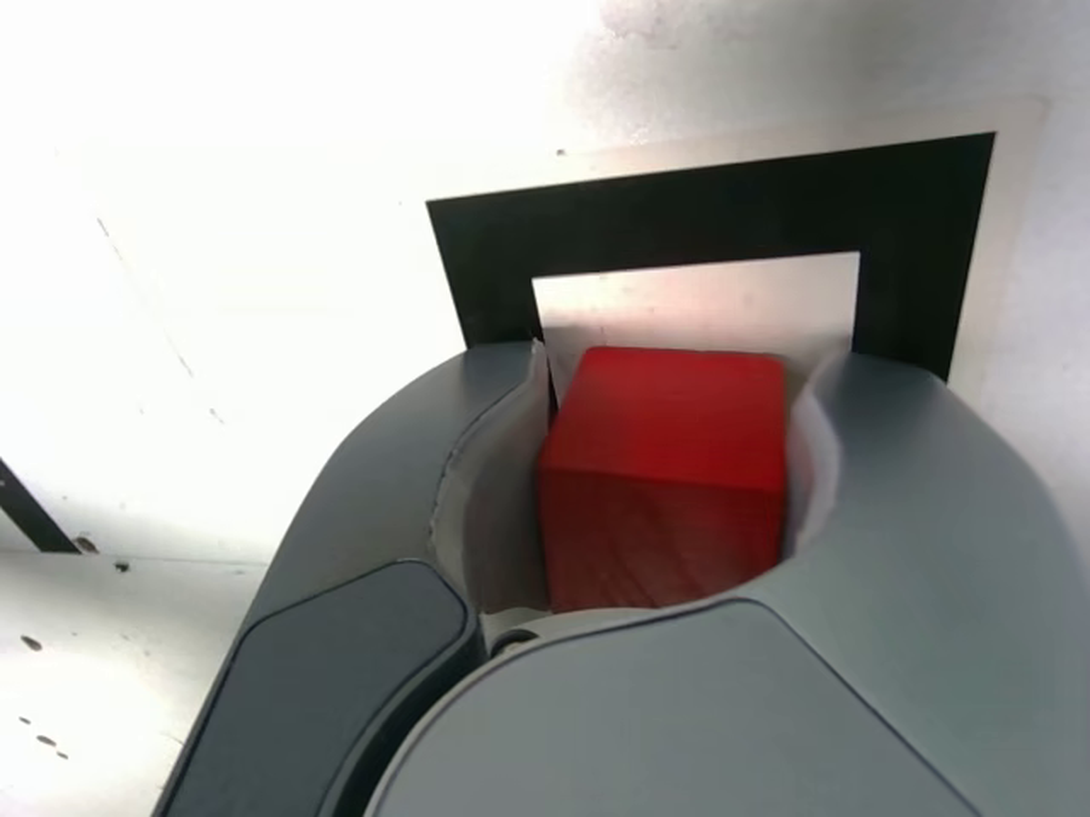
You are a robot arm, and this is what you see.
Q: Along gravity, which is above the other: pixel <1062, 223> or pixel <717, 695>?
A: pixel <717, 695>
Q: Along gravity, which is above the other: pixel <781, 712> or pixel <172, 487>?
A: pixel <781, 712>
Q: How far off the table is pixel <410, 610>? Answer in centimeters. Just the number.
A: 8.1
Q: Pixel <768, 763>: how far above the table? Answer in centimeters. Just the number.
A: 9.3
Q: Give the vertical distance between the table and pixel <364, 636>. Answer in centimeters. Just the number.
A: 8.4
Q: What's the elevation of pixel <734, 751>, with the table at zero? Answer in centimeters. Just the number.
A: 9.3
